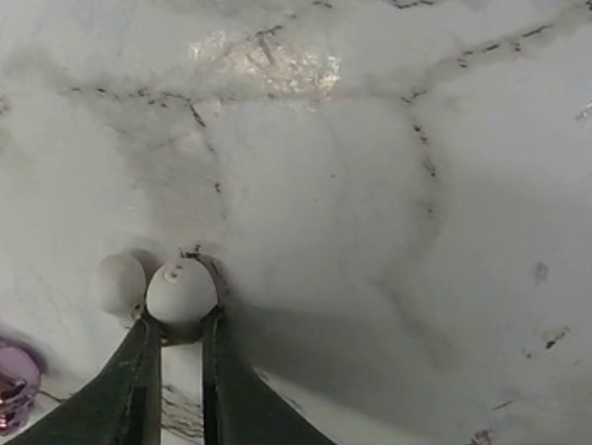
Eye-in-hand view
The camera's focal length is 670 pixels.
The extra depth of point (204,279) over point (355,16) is 2.9 cm.
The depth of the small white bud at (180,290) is 14.0 cm.
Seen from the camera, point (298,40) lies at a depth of 11.8 cm.
